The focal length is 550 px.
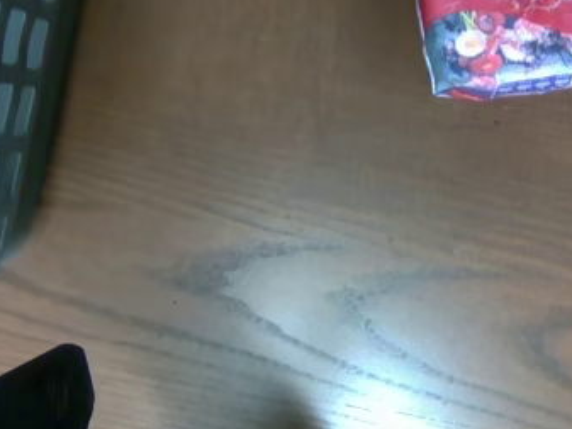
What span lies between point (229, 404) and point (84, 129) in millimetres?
197

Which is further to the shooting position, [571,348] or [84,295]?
[84,295]

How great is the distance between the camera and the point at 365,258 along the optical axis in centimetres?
33.8

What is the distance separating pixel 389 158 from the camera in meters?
0.328

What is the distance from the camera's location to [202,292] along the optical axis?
1.176 feet

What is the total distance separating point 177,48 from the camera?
343 millimetres

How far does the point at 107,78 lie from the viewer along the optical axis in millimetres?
353

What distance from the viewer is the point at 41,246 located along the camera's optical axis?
14.69 inches

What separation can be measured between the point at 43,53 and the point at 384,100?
0.192m

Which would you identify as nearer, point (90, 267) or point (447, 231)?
point (447, 231)

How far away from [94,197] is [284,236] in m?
0.123

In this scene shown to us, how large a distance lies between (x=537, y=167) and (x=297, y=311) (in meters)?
0.171

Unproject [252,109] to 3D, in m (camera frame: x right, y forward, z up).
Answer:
(-0.020, 0.339, 0.065)

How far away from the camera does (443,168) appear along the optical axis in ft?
1.062

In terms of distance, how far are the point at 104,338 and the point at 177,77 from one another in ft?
0.569

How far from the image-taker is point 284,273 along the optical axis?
34.8cm

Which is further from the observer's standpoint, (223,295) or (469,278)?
(223,295)

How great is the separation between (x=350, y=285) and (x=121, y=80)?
0.626 feet

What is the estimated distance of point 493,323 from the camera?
329mm

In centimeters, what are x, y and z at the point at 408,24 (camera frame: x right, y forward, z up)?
(7.3, 31.7, 11.3)

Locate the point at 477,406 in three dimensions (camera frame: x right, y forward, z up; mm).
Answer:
(119, 337, -119)
